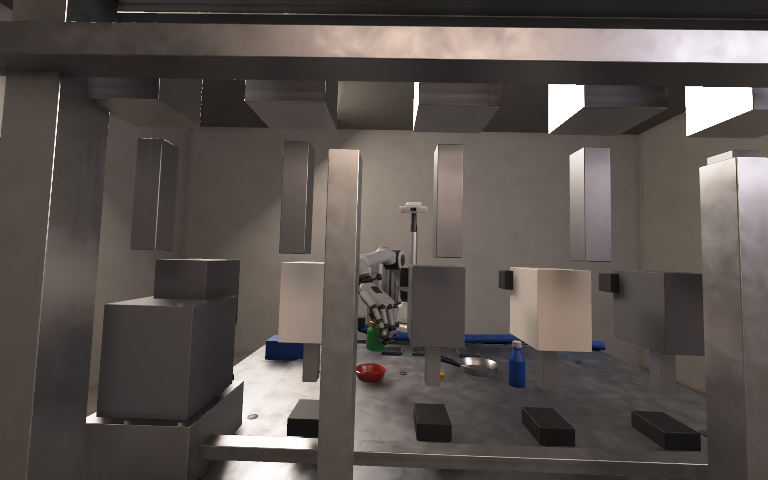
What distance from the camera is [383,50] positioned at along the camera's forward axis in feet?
1.46

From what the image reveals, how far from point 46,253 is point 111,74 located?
300mm

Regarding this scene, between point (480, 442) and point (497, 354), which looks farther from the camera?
point (497, 354)

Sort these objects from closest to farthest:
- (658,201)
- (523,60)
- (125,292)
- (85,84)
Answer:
1. (523,60)
2. (85,84)
3. (125,292)
4. (658,201)

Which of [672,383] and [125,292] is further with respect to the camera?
[125,292]

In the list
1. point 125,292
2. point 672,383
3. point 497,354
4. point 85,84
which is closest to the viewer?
point 85,84

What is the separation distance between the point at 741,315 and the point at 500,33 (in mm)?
558

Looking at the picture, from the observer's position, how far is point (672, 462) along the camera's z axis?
608 millimetres

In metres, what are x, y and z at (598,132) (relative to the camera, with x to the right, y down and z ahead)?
(0.432, -0.216, 0.627)

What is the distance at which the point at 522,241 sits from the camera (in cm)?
406.3

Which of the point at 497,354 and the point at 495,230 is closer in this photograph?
the point at 497,354

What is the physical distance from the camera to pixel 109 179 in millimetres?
3049

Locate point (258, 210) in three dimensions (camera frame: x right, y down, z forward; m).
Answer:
(-1.670, -0.393, 4.146)

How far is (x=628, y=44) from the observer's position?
1.438ft

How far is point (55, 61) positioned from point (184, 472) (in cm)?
72.3

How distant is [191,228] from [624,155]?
581.0 centimetres

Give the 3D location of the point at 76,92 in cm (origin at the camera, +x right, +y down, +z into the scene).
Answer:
(-51.6, -24.8, 52.3)

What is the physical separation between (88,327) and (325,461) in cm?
48.0

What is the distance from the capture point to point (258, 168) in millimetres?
4177

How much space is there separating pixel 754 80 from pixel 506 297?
3.83 metres

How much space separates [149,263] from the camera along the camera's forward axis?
358.5 centimetres

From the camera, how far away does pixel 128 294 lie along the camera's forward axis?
3.31 metres

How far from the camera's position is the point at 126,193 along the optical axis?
3.25 metres
